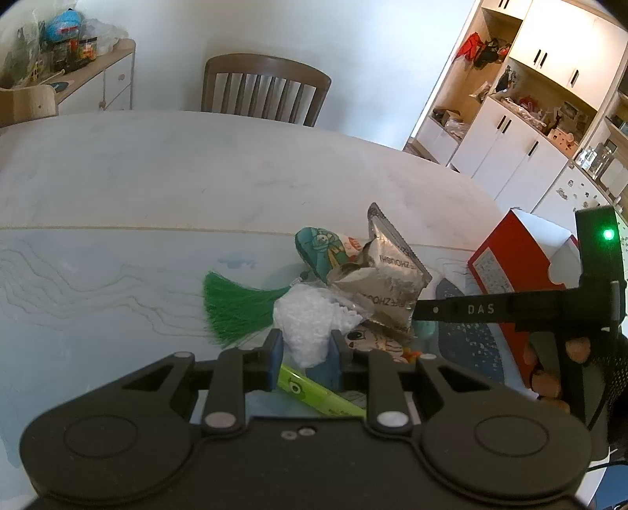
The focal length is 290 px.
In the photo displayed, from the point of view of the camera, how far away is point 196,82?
906mm

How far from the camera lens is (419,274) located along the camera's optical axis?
0.240 metres

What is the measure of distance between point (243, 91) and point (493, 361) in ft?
3.535

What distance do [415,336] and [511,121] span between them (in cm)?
244.6

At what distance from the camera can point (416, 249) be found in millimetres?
364

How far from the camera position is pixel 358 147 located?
0.517 m

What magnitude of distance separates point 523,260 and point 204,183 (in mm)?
402

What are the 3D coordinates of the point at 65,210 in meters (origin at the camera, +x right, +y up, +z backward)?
(-0.272, 0.063, -0.238)

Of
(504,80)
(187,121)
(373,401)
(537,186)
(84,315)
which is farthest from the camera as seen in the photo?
(504,80)

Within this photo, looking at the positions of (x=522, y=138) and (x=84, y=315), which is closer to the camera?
(x=84, y=315)

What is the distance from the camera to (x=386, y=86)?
107.9cm

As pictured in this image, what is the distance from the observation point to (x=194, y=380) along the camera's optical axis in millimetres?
88

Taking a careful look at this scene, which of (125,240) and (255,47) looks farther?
(255,47)

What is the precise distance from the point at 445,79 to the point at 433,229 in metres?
2.913

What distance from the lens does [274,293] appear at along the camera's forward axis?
0.836ft

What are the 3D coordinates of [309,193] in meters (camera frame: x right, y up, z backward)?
(0.000, 0.094, -0.371)

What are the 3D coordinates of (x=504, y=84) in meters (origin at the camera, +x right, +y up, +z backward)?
(1.725, 1.611, -1.771)

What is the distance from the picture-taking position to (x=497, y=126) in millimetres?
1865

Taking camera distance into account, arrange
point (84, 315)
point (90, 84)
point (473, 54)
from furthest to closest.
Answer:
1. point (473, 54)
2. point (90, 84)
3. point (84, 315)

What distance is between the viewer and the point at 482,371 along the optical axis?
263 millimetres

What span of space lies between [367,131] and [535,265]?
1169 mm

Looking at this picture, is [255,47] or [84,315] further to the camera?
[255,47]

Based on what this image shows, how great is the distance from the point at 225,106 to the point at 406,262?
3.209ft
